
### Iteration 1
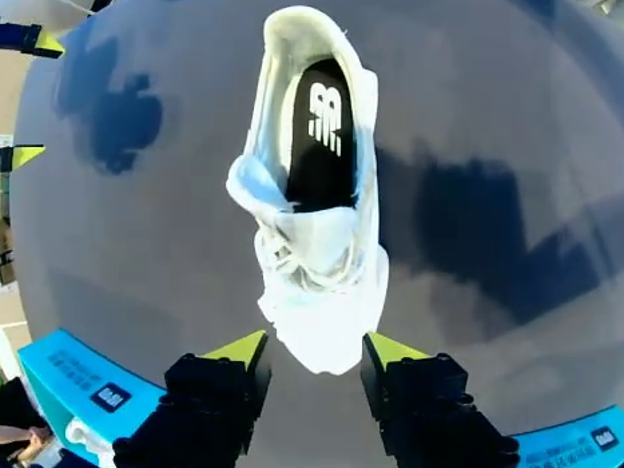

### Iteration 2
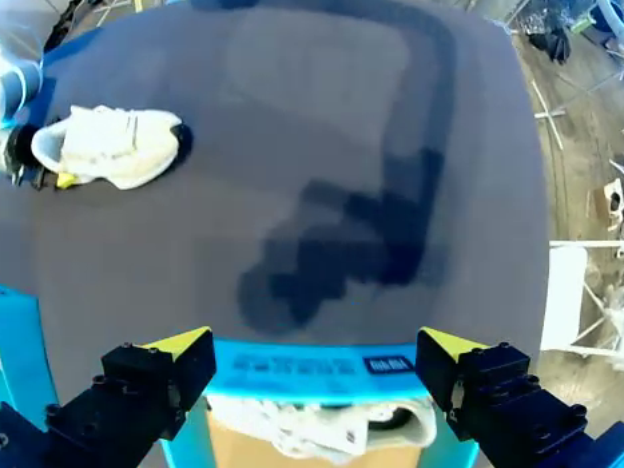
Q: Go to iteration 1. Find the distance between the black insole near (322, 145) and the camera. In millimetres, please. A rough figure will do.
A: 216 mm
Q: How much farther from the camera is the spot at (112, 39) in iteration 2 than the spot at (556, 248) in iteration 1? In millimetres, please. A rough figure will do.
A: 179 mm
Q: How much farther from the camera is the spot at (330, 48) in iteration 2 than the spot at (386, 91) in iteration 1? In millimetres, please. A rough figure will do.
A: 160 mm
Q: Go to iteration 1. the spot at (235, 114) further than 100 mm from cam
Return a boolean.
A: True
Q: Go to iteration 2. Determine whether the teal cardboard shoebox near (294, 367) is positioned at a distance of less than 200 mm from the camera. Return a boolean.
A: False
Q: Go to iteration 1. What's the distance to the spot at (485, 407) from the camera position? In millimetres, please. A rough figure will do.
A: 254 mm
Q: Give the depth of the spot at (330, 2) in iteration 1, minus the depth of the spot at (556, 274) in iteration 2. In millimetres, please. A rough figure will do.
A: -501 mm
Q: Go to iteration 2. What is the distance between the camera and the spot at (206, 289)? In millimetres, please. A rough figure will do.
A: 373 mm
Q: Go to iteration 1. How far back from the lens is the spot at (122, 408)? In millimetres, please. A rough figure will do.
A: 277 mm
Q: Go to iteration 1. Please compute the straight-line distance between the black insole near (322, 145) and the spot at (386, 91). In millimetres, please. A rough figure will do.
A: 90 mm
